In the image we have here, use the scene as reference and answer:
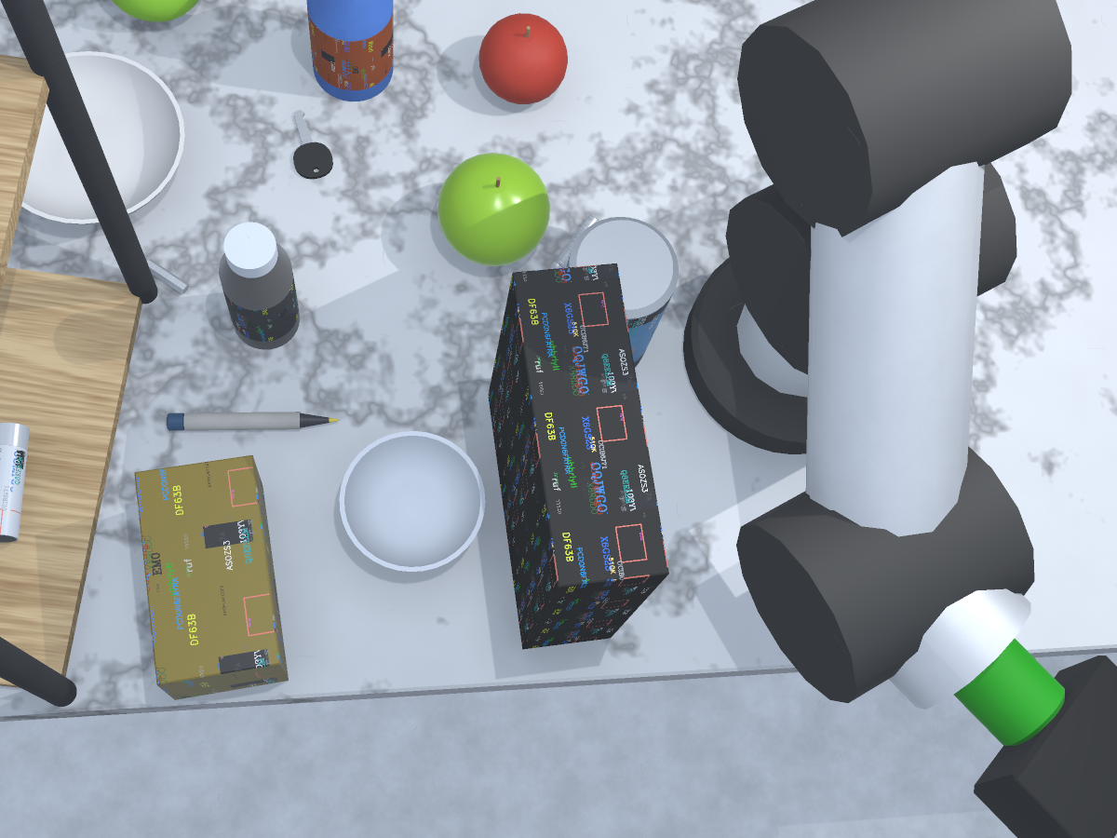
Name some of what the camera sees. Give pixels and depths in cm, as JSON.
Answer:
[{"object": "bottle", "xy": [259, 287], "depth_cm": 84.5}, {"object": "box", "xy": [209, 577], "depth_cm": 81.0}]

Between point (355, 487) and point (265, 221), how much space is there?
0.20 m

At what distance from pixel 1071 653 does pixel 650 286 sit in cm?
38.4

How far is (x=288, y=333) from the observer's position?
3.024 feet

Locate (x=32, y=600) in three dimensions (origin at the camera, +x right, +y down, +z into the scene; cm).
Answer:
(-31.6, 10.9, 85.3)

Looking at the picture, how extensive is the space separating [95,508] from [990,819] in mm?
1348

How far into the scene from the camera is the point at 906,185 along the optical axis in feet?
2.19

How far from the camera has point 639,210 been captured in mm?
991

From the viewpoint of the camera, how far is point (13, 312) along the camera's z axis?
0.91 meters

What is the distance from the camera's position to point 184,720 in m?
1.75

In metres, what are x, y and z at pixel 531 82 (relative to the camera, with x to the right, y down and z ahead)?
(-0.018, -0.228, 0.964)

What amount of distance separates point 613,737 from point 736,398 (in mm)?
979

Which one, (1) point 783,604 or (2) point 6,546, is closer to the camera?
(1) point 783,604

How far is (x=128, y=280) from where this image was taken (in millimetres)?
896

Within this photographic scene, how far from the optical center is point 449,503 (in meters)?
0.91

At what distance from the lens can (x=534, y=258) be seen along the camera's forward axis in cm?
97.1

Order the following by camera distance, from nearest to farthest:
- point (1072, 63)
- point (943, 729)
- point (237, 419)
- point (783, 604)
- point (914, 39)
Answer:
1. point (914, 39)
2. point (783, 604)
3. point (237, 419)
4. point (1072, 63)
5. point (943, 729)

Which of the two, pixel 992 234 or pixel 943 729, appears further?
pixel 943 729
